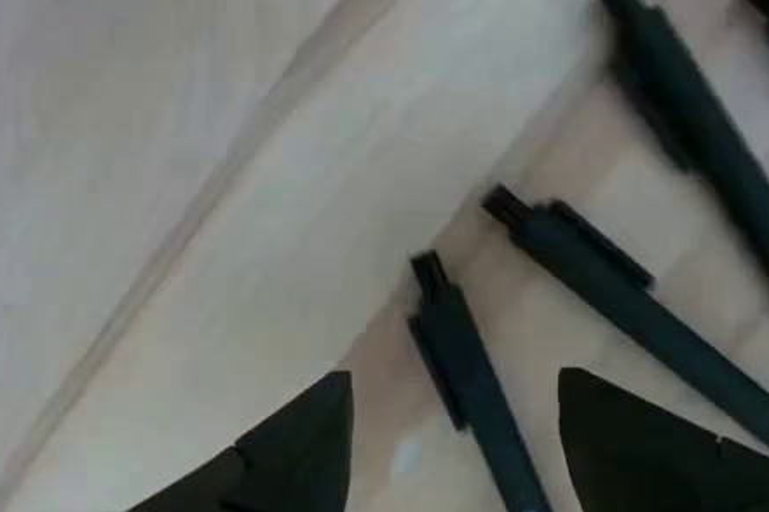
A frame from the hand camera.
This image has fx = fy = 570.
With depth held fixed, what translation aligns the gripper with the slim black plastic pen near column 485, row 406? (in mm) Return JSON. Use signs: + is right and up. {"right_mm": 9, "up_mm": -12}
